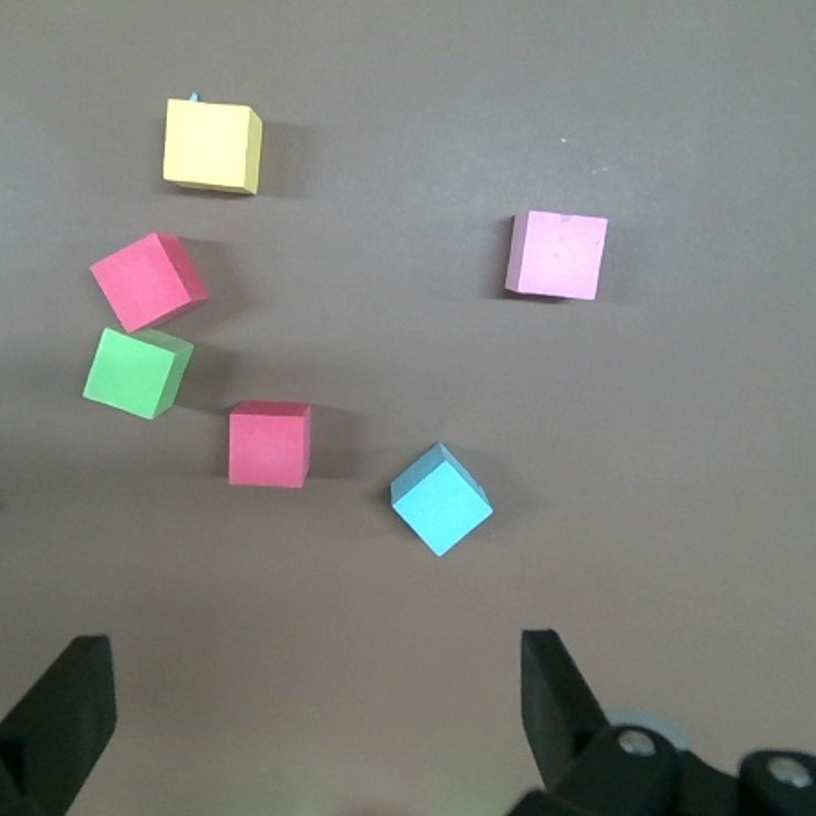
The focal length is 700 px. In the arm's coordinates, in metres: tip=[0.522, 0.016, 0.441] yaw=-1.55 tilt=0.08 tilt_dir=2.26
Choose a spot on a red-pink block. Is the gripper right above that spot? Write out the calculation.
Red-pink block: at (151, 282)
Spot straight below the gripper: (377, 373)
Error right in the picture ≈ -0.173 m
Error up in the picture ≈ 0.081 m
Picture right, in the arm's axes = (cos(yaw), sin(yaw)) = (cos(-1.55), sin(-1.55)) = (0.021, -1.000)
Picture up, in the arm's axes = (-sin(yaw), cos(yaw)) = (1.000, 0.021)
Move = error right × picture right + error up × picture up = -0.173 × (0.021, -1.000) + 0.081 × (1.000, 0.021) = (0.077, 0.175) m
New position = tip + move = (0.522, 0.016) + (0.077, 0.175) = (0.599, 0.191) m
Length of the move = √(0.077² + 0.175²) = 0.191 m
Lined up (within 0.02 m)? 0.191 ≥ 0.02, so no
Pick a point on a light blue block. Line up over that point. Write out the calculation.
Light blue block: at (438, 497)
Spot straight below the gripper: (377, 373)
Error right in the picture ≈ 0.050 m
Error up in the picture ≈ -0.092 m
Picture right, in the arm's axes = (cos(yaw), sin(yaw)) = (cos(-1.55), sin(-1.55)) = (0.021, -1.000)
Picture up, in the arm's axes = (-sin(yaw), cos(yaw)) = (1.000, 0.021)
Move = error right × picture right + error up × picture up = 0.050 × (0.021, -1.000) + (-0.092) × (1.000, 0.021) = (-0.091, -0.052) m
New position = tip + move = (0.522, 0.016) + (-0.091, -0.052) = (0.431, -0.036) m
Length of the move = √((-0.091)² + (-0.052)²) = 0.105 m
Lined up before moving (within 0.02 m)? 0.105 ≥ 0.02, so no
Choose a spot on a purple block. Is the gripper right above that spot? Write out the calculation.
Purple block: at (558, 250)
Spot straight below the gripper: (377, 373)
Error right in the picture ≈ 0.139 m
Error up in the picture ≈ 0.102 m
Picture right, in the arm's axes = (cos(yaw), sin(yaw)) = (cos(-1.55), sin(-1.55)) = (0.021, -1.000)
Picture up, in the arm's axes = (-sin(yaw), cos(yaw)) = (1.000, 0.021)
Move = error right × picture right + error up × picture up = 0.139 × (0.021, -1.000) + 0.102 × (1.000, 0.021) = (0.105, -0.137) m
New position = tip + move = (0.522, 0.016) + (0.105, -0.137) = (0.627, -0.121) m
Length of the move = √(0.105² + (-0.137)²) = 0.173 m
Lined up (within 0.02 m)? 0.173 ≥ 0.02, so no
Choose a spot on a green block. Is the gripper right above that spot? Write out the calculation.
Green block: at (138, 368)
Spot straight below the gripper: (377, 373)
Error right in the picture ≈ -0.187 m
Error up in the picture ≈ 0.014 m
Picture right, in the arm's axes = (cos(yaw), sin(yaw)) = (cos(-1.55), sin(-1.55)) = (0.021, -1.000)
Picture up, in the arm's axes = (-sin(yaw), cos(yaw)) = (1.000, 0.021)
Move = error right × picture right + error up × picture up = -0.187 × (0.021, -1.000) + 0.014 × (1.000, 0.021) = (0.010, 0.187) m
New position = tip + move = (0.522, 0.016) + (0.010, 0.187) = (0.532, 0.203) m
Length of the move = √(0.010² + 0.187²) = 0.187 m
Lined up (within 0.02 m)? 0.187 ≥ 0.02, so no
